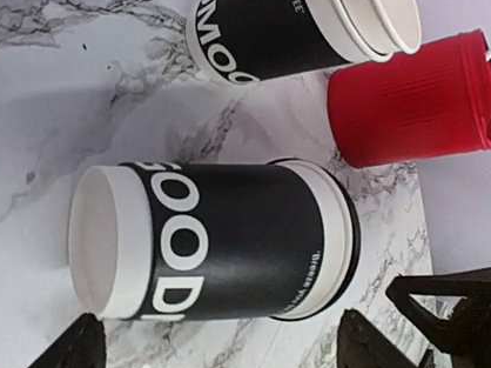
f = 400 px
Hand cam up/down from the gripper axis for the takeout coffee cup @ (324, 0): up
the takeout coffee cup @ (324, 0) side relative to gripper (left/right): right
range to the takeout coffee cup @ (324, 0) (m): 0.17
